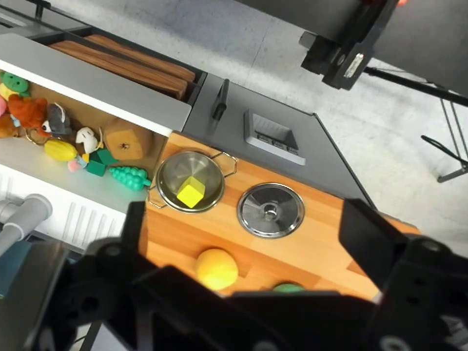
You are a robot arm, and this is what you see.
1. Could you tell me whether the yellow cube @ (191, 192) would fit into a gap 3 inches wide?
yes
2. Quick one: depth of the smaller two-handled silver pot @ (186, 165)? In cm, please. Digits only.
52.3
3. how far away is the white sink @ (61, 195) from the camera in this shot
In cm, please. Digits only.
58.5
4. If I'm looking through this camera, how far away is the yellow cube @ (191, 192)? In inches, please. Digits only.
20.4
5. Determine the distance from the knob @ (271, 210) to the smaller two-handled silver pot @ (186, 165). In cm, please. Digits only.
14.7
